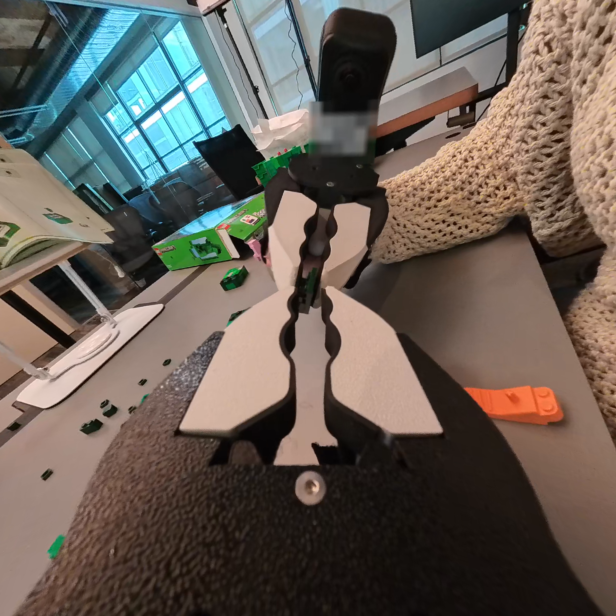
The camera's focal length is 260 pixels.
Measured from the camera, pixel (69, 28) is 309.5 cm away.
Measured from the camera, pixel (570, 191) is 19.0 cm away.
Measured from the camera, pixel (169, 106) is 437.3 cm away.
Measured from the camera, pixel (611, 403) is 14.6 cm away.
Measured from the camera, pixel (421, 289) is 25.5 cm away.
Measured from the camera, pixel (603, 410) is 14.7 cm away.
